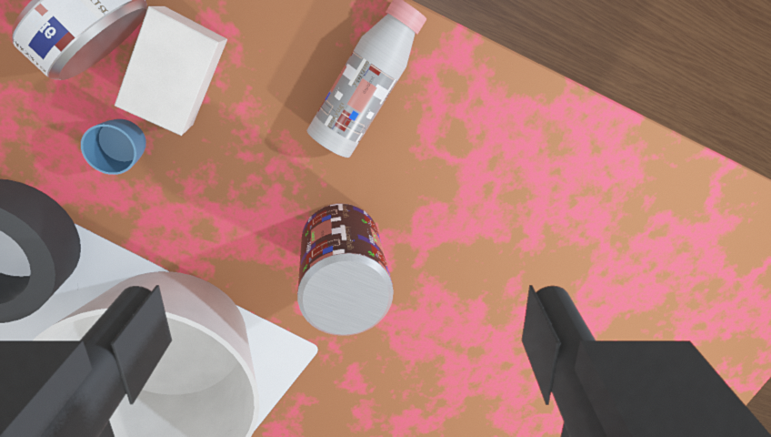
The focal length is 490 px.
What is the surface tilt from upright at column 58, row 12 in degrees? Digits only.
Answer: 79
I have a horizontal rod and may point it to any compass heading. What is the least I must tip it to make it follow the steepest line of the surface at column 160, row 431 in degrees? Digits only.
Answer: 77
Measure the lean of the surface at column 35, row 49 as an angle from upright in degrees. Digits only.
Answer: 57
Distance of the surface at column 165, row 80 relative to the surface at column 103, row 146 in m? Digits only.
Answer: 0.096
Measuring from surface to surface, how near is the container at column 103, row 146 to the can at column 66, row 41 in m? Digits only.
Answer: 0.037
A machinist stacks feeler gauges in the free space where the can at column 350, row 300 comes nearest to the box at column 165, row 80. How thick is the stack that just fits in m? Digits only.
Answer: 0.129
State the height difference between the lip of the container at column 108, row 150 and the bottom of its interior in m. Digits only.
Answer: 0.026
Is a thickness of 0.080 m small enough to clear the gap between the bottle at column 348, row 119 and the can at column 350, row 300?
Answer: No.
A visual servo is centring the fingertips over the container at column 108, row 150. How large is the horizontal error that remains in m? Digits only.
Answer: 0.176
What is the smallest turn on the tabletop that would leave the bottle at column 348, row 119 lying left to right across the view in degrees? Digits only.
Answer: 57
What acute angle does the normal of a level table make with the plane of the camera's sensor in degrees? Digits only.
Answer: 66
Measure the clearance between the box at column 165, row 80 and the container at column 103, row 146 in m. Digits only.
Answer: 0.018
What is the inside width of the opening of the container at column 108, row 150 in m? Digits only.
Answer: 0.037
